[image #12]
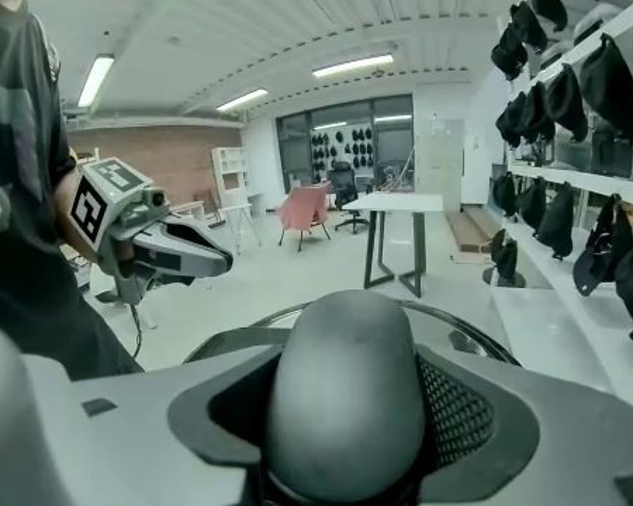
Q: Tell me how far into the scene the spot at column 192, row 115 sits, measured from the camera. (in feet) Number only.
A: 13.2
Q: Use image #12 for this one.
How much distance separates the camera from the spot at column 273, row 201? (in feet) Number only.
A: 18.6
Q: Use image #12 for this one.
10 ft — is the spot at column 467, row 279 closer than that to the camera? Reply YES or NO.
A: YES.
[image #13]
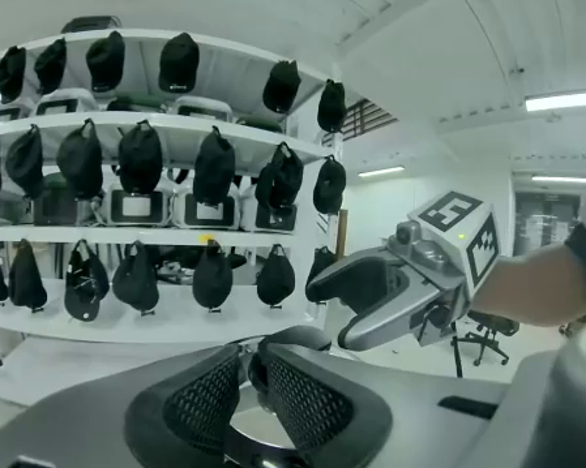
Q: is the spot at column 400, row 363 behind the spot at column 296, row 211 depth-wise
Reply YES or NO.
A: YES.
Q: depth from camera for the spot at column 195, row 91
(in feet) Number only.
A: 3.1
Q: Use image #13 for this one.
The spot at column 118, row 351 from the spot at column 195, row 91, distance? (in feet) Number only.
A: 5.7
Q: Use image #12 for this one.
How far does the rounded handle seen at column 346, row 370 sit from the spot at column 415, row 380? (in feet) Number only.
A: 0.1
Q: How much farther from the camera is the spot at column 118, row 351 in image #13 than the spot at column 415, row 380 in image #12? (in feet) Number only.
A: 2.5
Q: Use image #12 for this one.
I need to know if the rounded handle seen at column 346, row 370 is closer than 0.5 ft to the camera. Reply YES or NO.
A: YES.
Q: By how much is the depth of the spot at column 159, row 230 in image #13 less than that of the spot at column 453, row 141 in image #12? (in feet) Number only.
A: 8.2
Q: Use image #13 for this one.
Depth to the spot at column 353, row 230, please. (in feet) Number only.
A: 16.4
